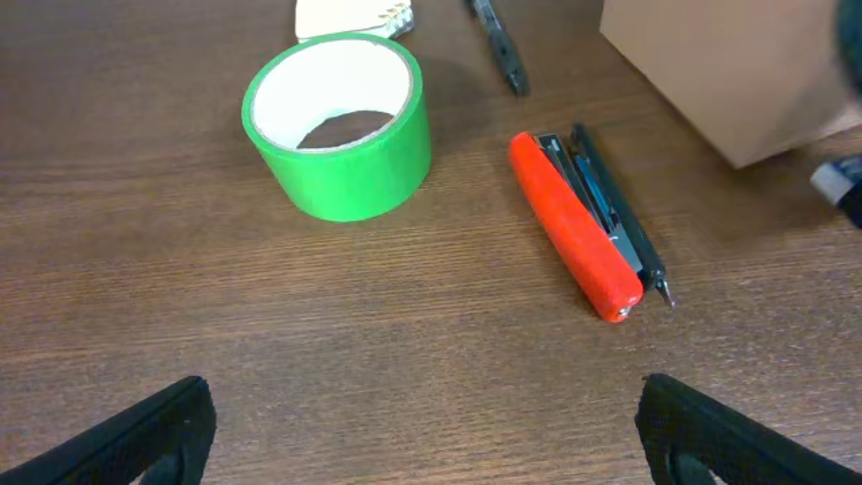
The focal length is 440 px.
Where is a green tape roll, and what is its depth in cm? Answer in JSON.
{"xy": [348, 73], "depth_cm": 24.6}
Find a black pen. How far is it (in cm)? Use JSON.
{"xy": [501, 42], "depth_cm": 28.3}
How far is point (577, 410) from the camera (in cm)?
17.7
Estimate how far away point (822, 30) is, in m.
0.167
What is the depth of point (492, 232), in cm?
22.1
